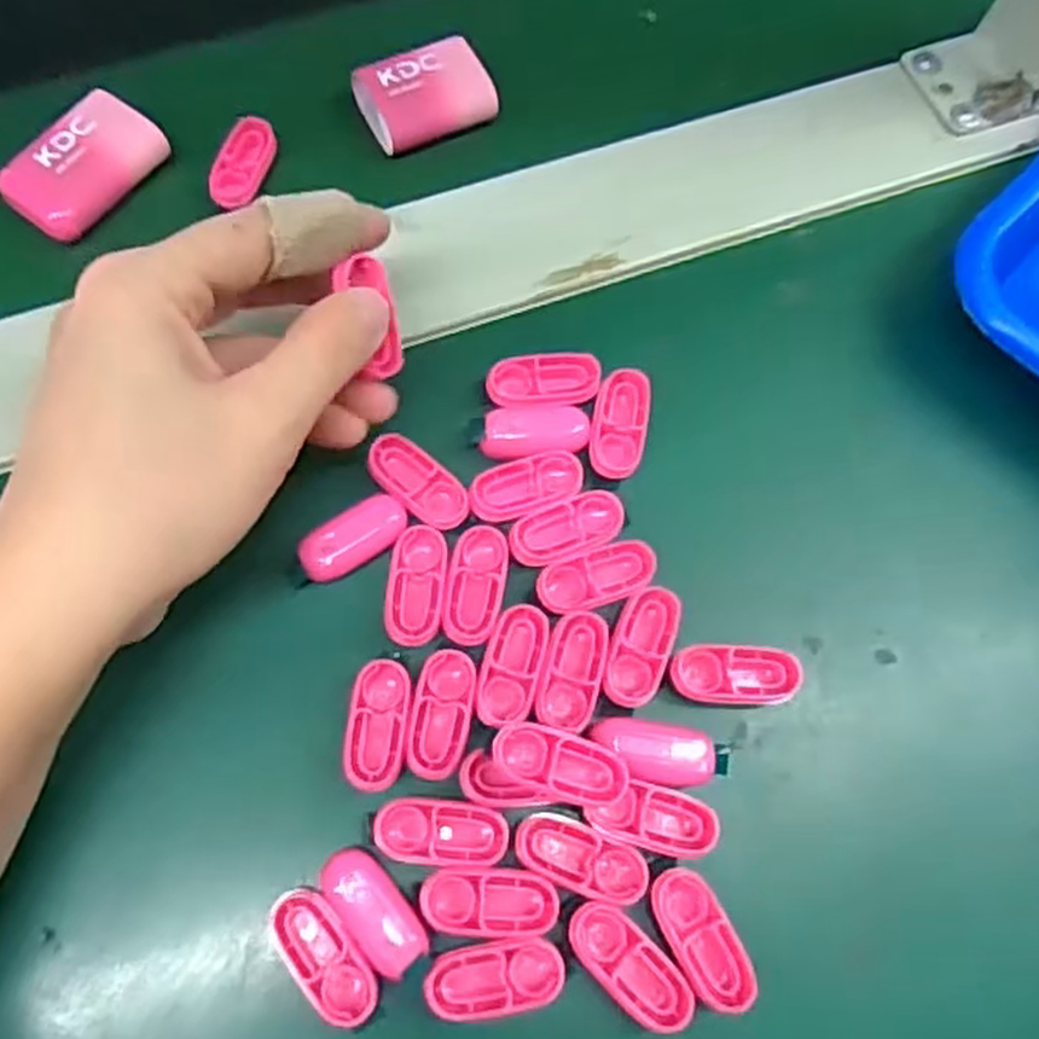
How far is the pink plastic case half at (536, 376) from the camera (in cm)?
28.0
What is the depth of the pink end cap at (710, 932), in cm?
22.9
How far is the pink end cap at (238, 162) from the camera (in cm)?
31.4
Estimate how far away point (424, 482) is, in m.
0.265
